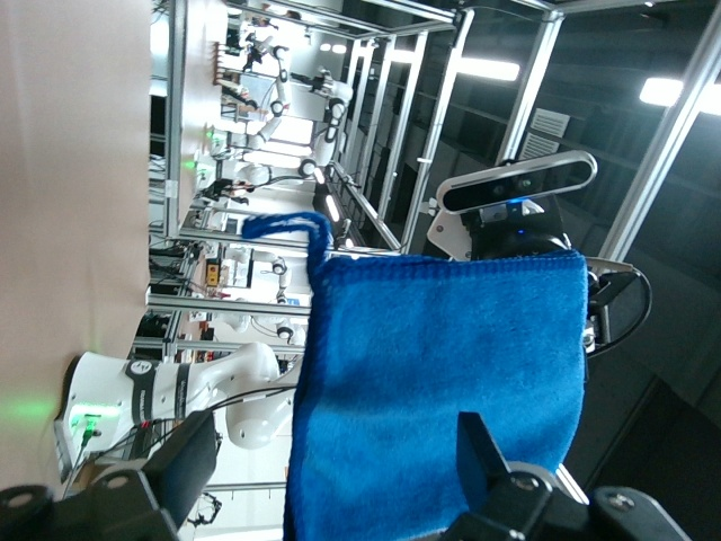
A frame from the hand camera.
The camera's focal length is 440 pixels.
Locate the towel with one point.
column 446, row 373
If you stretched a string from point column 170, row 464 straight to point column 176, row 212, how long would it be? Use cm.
219.2cm
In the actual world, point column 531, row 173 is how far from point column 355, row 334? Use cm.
Straight line: 25.1cm.
